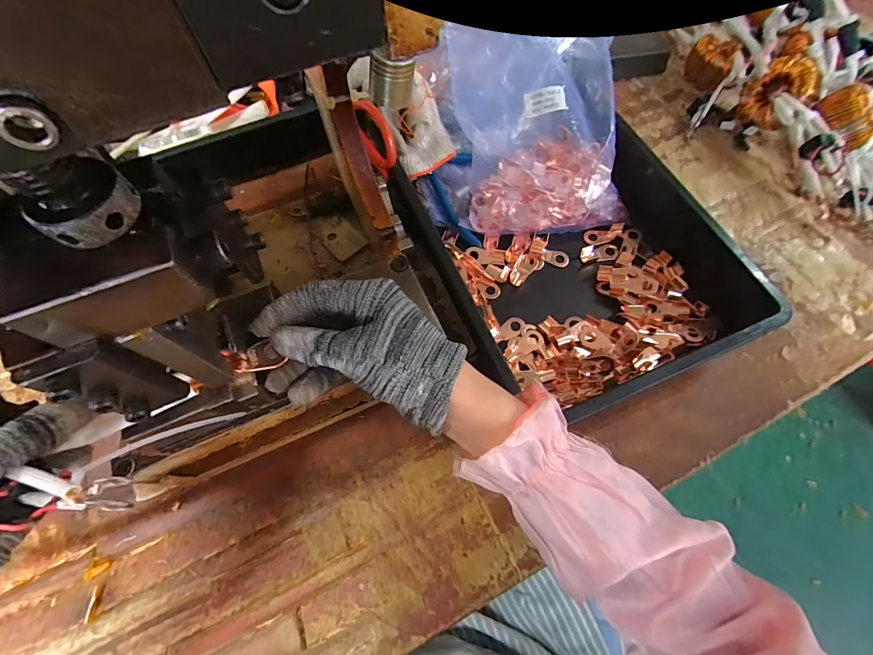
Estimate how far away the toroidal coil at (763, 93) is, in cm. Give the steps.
Endpoints: (737, 119), (816, 64)
Physical size ≈ 11.0 cm
Size in the image = √((816 − 737)² + (119 − 64)²) = 96 px
Focal length ≈ 390 px
Depth = focal length × physical size ÷ size in the image = 390 × 11.0 ÷ 96 = 44.7 cm
